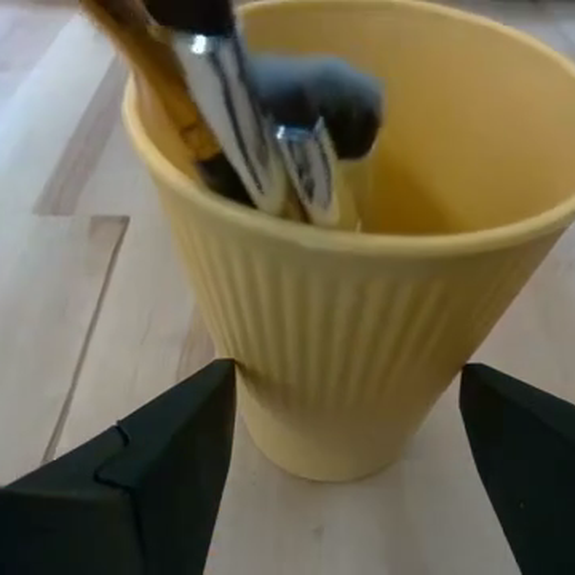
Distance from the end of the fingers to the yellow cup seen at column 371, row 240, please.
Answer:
about 5.1 cm
